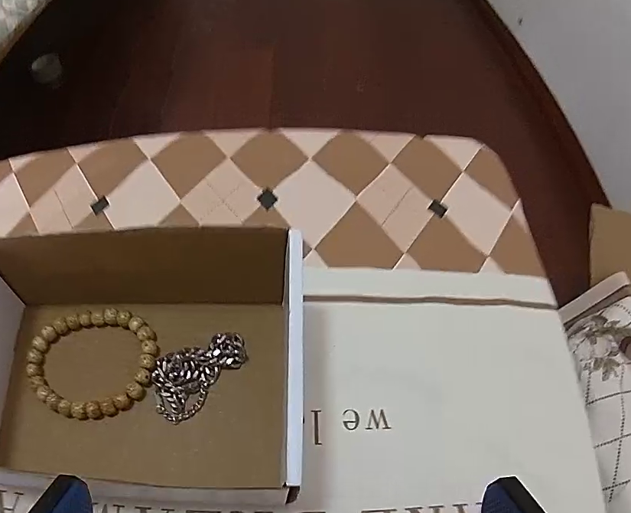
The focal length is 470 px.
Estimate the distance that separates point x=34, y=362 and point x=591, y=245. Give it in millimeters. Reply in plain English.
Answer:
Somewhere around 707 mm.
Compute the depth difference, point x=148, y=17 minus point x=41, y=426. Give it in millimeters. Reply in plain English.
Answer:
by 1136 mm
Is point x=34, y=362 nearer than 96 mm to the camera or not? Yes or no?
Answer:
no
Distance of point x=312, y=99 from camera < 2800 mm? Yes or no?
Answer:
yes
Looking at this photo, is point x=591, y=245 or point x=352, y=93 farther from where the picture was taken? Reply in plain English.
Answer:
My answer is point x=352, y=93.
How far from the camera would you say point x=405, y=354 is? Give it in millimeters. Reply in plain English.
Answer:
Roughly 269 mm.
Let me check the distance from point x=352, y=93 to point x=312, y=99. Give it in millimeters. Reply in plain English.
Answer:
Just about 107 mm.
